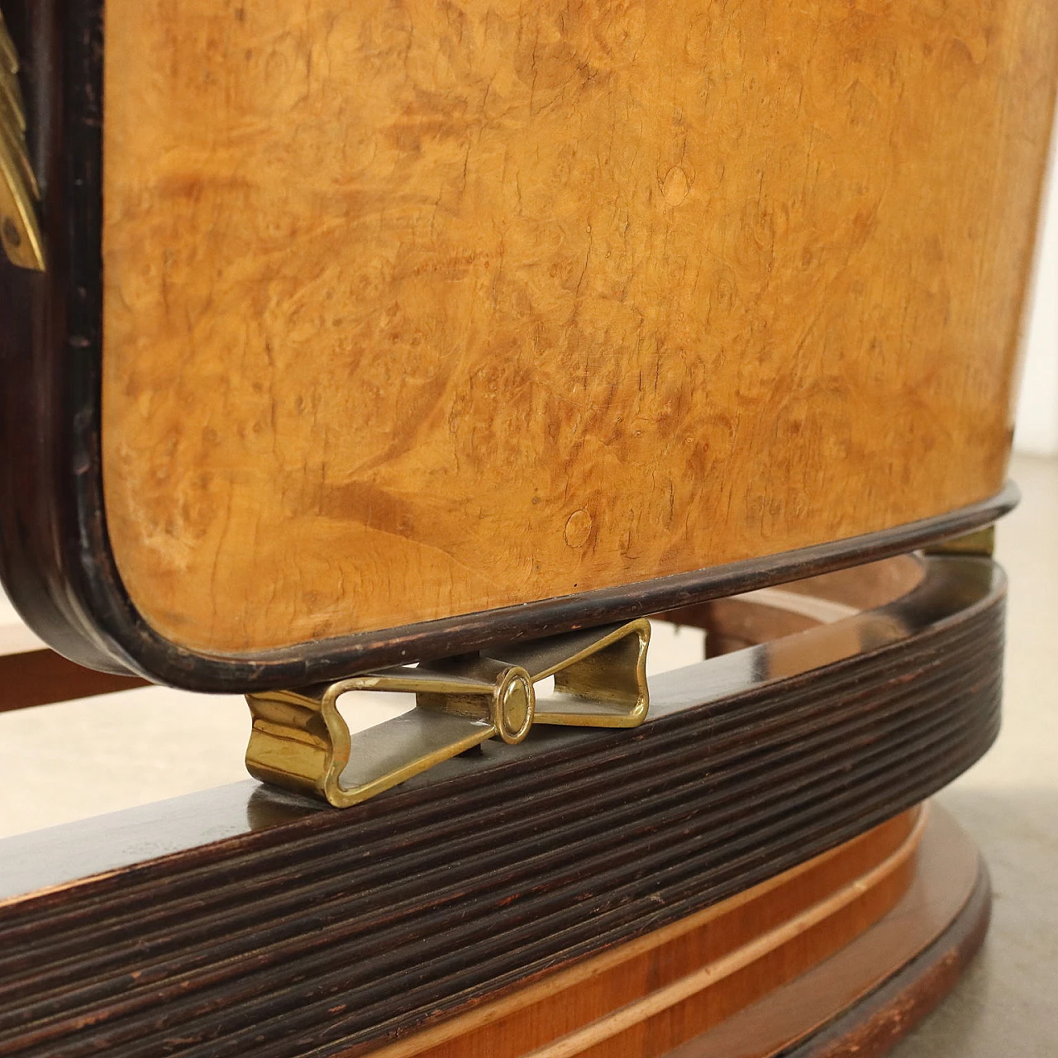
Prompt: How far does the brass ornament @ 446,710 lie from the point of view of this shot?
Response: 74.1 cm

